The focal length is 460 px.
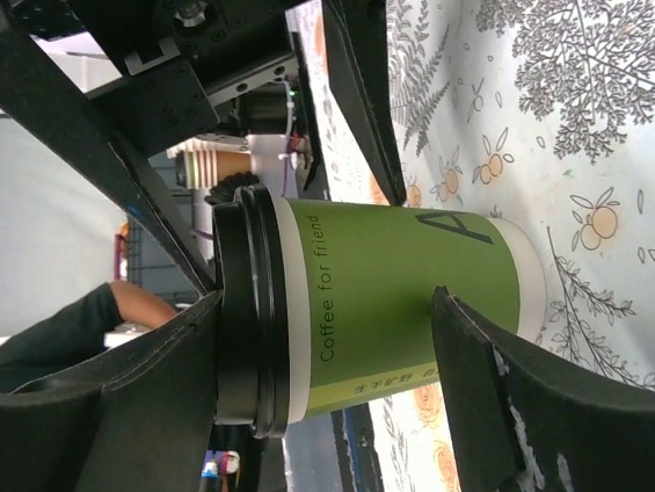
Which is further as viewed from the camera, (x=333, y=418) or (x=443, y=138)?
(x=333, y=418)

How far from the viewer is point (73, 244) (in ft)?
8.46

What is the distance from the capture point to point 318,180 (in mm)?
494

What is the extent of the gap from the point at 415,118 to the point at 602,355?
167 mm

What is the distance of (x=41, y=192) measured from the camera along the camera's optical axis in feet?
8.59

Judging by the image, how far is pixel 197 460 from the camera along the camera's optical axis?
0.11 meters

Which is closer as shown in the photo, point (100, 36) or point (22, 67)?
point (22, 67)

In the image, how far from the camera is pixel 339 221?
0.15 m

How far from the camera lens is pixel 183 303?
236.4cm

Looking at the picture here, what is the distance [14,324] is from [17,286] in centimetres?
20.4

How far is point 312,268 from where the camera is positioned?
0.13 meters

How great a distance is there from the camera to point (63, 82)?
144mm

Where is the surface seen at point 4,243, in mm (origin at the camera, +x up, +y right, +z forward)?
(16, -1758, 2487)

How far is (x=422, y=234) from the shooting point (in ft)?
0.51

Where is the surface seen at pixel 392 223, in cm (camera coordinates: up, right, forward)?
(0.8, 2.2, 15.5)

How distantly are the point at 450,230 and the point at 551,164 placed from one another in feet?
0.15

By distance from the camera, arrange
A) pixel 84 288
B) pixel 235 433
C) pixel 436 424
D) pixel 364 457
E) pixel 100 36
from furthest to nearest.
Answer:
pixel 84 288 → pixel 235 433 → pixel 364 457 → pixel 436 424 → pixel 100 36

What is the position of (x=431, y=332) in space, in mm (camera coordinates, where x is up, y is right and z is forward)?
(-28, 34, 149)

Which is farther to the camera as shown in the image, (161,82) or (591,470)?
(161,82)

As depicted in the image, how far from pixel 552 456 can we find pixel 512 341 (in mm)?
36

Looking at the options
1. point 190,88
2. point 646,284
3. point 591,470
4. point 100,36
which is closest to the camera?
point 591,470

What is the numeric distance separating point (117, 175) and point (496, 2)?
0.550ft
